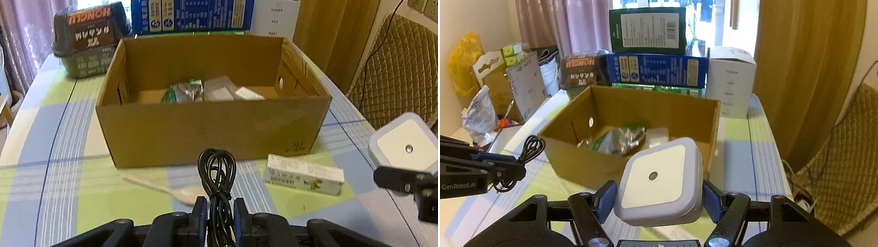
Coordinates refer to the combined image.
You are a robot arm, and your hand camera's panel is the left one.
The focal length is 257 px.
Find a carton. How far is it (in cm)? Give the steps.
Pixel: (304, 178)
Endpoints: (301, 190), (307, 161)
Size in pixels = sqrt((307 - 301)^2 + (190 - 161)^2) = 30 px
Actual size ≈ 4.6 cm
Distance from the camera = focal length * actual size / size in pixels = 257 * 4.6 / 30 = 39.4 cm
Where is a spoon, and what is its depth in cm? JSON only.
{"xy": [171, 190], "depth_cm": 37.2}
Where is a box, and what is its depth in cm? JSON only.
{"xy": [212, 124], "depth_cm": 34.8}
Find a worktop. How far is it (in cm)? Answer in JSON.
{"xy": [56, 169], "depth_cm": 37.3}
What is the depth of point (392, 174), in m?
0.166
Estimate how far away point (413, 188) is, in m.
0.143
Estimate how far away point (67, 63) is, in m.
0.504
